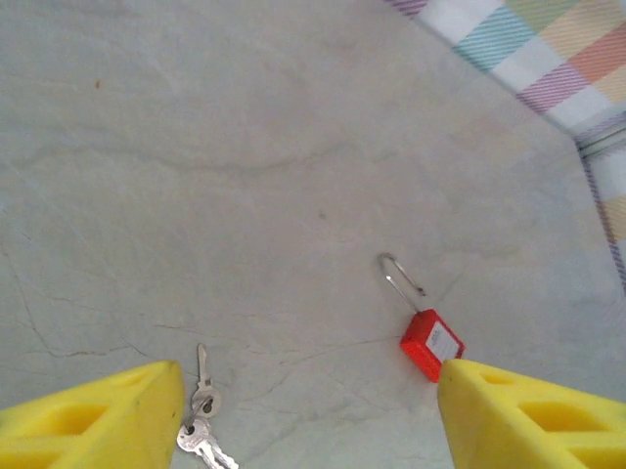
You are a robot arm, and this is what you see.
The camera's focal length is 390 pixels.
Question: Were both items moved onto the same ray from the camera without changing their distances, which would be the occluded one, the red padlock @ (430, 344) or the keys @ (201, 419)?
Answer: the red padlock

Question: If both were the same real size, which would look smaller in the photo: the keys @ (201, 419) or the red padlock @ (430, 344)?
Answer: the red padlock

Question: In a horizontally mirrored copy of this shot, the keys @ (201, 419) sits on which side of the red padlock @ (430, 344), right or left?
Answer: right

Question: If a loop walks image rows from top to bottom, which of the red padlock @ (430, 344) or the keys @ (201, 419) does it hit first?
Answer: the red padlock

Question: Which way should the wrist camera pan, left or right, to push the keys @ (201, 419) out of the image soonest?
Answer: right

